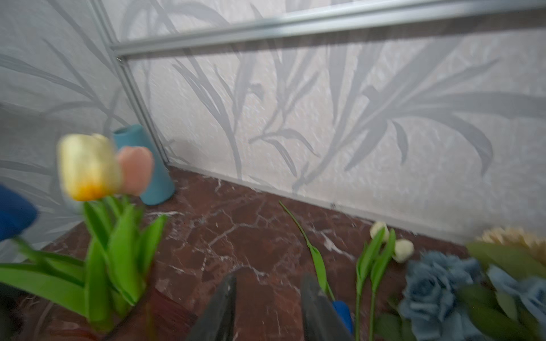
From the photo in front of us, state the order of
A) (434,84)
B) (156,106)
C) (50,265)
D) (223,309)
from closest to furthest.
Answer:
(223,309)
(50,265)
(434,84)
(156,106)

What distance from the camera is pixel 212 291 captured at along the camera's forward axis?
0.37 m

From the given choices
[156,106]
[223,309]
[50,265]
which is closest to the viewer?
[223,309]

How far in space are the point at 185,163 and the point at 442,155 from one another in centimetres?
79.2

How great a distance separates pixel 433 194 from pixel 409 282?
223 mm

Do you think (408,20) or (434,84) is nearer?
(408,20)

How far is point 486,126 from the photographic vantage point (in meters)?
0.32

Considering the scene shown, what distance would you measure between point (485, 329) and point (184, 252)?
1.601 feet

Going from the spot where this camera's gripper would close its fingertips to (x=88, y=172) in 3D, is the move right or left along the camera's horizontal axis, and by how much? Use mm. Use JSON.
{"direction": "left", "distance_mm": 122}

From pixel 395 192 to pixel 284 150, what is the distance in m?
0.29

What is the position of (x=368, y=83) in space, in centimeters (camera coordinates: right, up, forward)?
(19.7, 16.0, 37.0)

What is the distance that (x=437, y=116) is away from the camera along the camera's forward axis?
0.35 metres

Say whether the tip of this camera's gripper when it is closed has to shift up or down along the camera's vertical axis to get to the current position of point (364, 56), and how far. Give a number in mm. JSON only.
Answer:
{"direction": "up", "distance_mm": 247}

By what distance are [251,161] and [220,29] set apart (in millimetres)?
331

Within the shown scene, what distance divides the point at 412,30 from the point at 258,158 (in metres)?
0.43

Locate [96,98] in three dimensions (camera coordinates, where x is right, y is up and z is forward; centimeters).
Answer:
(-54.6, 22.0, 61.4)

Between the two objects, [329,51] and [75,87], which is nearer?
[329,51]

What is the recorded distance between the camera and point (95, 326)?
0.583ft

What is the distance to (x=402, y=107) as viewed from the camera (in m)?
0.36

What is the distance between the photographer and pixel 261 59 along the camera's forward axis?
1.442ft

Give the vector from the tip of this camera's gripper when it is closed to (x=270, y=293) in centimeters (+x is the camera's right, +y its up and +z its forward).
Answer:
(0.5, -16.3, 26.3)

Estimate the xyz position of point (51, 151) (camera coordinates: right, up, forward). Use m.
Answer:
(-0.618, 0.053, 0.549)

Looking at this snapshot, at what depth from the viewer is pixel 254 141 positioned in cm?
57.0

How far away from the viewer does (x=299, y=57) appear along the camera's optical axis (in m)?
0.40

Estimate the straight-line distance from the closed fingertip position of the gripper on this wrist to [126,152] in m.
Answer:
0.16

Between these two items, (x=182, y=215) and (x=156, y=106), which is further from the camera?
(x=156, y=106)

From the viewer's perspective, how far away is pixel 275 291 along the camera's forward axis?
36.0cm
